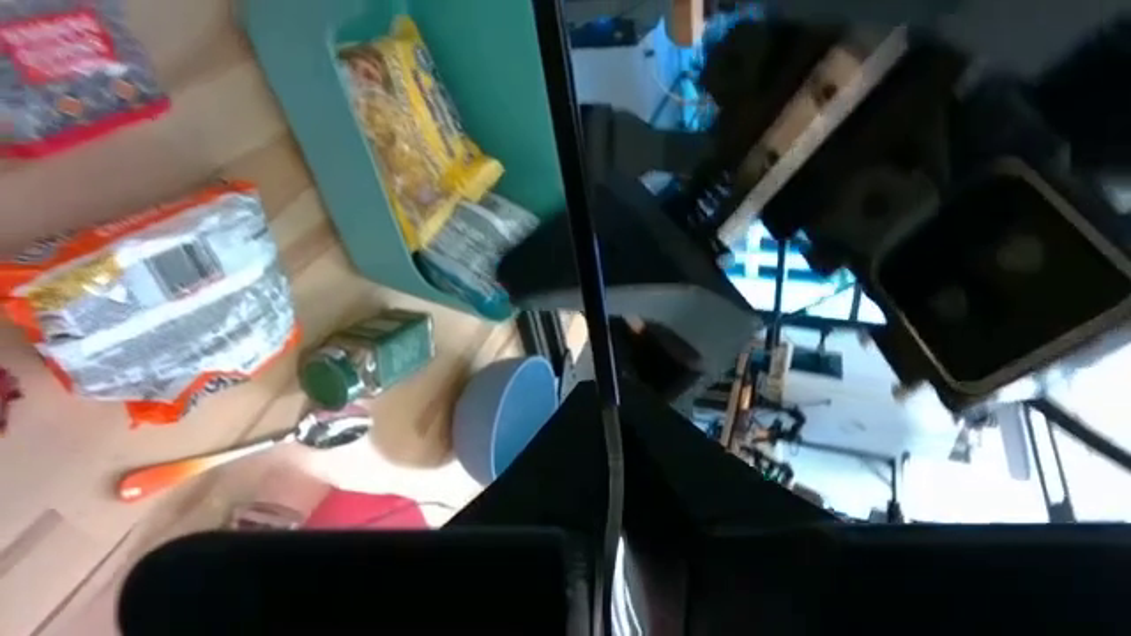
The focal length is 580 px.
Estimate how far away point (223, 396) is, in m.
0.35
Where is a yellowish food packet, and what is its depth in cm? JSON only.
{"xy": [437, 170], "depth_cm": 43.1}
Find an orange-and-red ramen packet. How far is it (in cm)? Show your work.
Position in the image: (147, 297)
Opposite edges: (121, 220), (181, 416)
Apparent size = sqrt((181 - 121)^2 + (416 - 220)^2) = 205 px
True size ≈ 9.7 cm
Distance = focal length * true size / apparent size = 580 * 9.7 / 205 = 27.4 cm
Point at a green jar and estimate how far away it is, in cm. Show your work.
Position in the image: (382, 347)
Opposite edges: (304, 390), (432, 326)
Apparent size = sqrt((432 - 304)^2 + (390 - 326)^2) = 143 px
True size ≈ 10.9 cm
Distance = focal length * true size / apparent size = 580 * 10.9 / 143 = 44.2 cm
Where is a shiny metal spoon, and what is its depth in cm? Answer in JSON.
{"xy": [327, 430], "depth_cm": 41.4}
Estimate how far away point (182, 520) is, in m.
0.34
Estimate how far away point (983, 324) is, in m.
0.14
